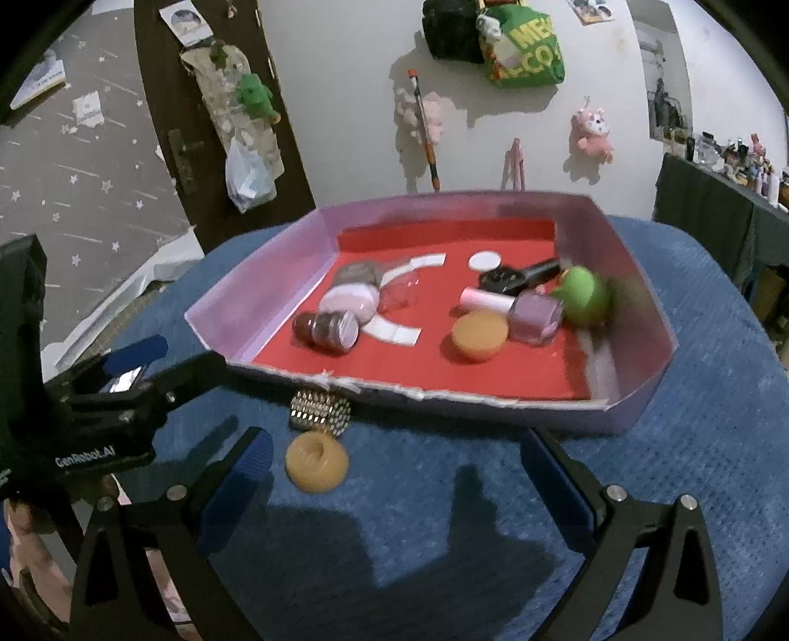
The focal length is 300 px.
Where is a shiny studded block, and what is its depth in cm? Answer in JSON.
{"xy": [321, 410], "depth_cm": 16.9}
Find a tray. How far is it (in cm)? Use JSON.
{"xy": [636, 316], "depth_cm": 13.4}
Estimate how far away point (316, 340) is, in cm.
22.8
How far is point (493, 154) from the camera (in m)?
1.120
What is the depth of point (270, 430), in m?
0.193
